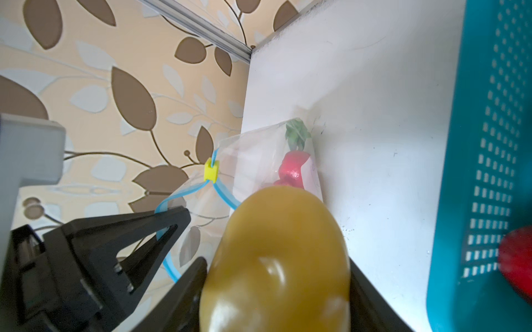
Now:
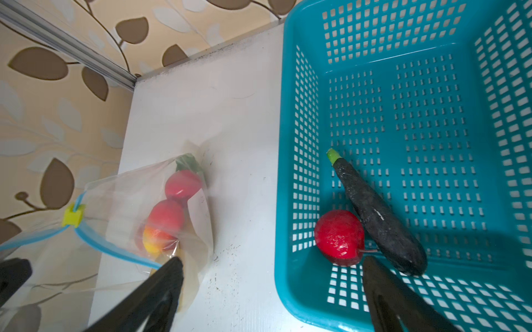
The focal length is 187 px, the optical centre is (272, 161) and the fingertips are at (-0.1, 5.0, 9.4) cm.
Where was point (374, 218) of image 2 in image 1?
out of view
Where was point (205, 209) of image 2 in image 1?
[316, 179]
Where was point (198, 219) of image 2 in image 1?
[310, 187]
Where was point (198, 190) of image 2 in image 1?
[310, 160]
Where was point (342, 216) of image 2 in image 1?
out of view
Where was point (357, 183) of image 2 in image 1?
out of view
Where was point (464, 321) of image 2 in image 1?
out of view
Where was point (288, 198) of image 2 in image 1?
[467, 194]
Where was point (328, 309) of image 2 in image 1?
out of view
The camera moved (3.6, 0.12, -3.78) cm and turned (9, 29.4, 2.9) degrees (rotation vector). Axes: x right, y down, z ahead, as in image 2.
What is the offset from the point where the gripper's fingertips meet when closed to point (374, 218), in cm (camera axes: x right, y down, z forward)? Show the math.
Same point in image 1: out of view, so can't triangulate
Depth by eye ≈ 22.6 cm
Right of the camera ≈ 12.4 cm
Down from the camera ≈ 6.5 cm
Offset = (right, down, depth) − fingertips = (12.4, 6.5, 22.6) − (-0.1, 5.0, 9.4) = (12.5, 1.5, 13.2) cm
Would the fingertips close on that exact spot? no
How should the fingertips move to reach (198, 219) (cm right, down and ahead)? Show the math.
Same point in image 1: (310, 187)
Lens distortion: small, but non-square pixels can throw off triangulation
Depth by eye ≈ 29.4 cm
Right of the camera ≈ -11.8 cm
Down from the camera ≈ 8.6 cm
Offset = (right, down, depth) − fingertips = (-11.8, 8.6, 29.4) − (-0.1, 5.0, 9.4) = (-11.7, 3.6, 20.0) cm
Would the fingertips close on that exact spot? no
